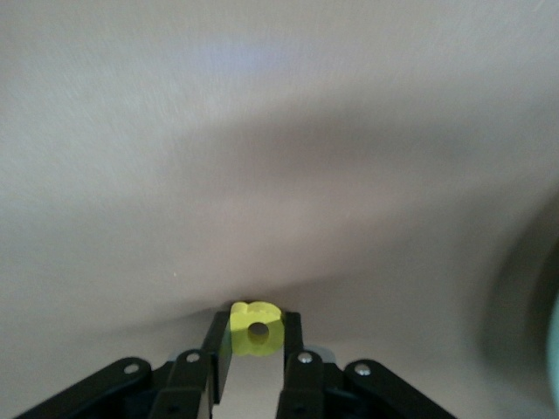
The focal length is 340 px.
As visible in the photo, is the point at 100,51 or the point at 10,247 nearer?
the point at 100,51

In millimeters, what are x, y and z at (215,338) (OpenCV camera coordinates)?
(-26, 51, 134)

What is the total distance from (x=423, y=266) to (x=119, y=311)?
0.151 m

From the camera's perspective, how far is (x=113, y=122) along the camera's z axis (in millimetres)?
146

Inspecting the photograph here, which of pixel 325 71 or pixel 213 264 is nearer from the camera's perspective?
pixel 325 71

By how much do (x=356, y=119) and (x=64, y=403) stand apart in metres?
0.143

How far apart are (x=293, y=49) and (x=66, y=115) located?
10.1 cm

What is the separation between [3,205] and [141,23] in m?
0.104

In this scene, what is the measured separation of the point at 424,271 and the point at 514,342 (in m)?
0.063

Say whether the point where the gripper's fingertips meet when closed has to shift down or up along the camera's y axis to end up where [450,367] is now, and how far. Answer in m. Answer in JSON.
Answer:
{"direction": "down", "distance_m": 0.023}

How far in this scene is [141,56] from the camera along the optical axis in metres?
0.139

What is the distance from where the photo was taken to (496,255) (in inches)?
6.32

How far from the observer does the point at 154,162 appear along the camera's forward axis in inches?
5.90

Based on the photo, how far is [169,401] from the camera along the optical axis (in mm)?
90

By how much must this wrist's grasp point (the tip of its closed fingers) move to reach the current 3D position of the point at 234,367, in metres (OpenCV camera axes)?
(-0.014, 0.022, 0.012)

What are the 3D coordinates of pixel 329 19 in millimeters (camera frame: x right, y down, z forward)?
(20, -78, 136)

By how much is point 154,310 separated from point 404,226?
0.128m

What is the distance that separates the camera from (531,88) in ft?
0.470

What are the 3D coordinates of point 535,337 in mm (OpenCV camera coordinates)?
(129, 64, 170)

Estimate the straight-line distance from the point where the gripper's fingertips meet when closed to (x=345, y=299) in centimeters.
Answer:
4.5

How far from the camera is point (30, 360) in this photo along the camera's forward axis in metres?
0.174

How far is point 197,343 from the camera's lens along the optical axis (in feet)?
0.565

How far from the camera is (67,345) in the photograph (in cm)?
17.2

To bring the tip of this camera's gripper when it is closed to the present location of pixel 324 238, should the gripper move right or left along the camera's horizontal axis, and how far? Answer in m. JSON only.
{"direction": "right", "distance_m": 0.031}
